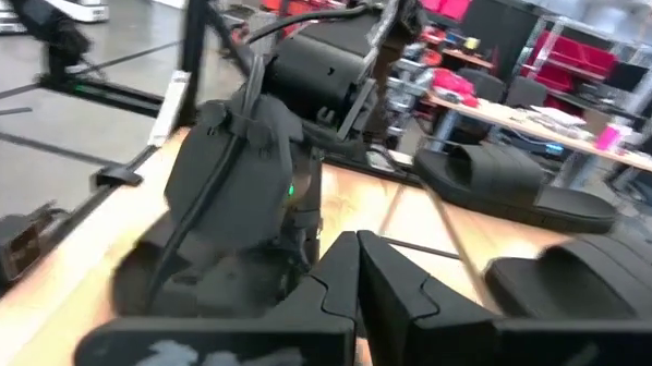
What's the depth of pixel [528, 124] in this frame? Pixel [528, 124] sits about 218.6 centimetres away.
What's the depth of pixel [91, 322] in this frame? Pixel [91, 322] sits about 30.1 centimetres away.
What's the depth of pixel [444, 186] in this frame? Pixel [444, 186] sits about 37.6 centimetres away.
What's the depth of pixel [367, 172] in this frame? Pixel [367, 172] sits about 72.0 centimetres away.
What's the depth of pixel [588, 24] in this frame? Pixel [588, 24] sits about 387.7 centimetres away.
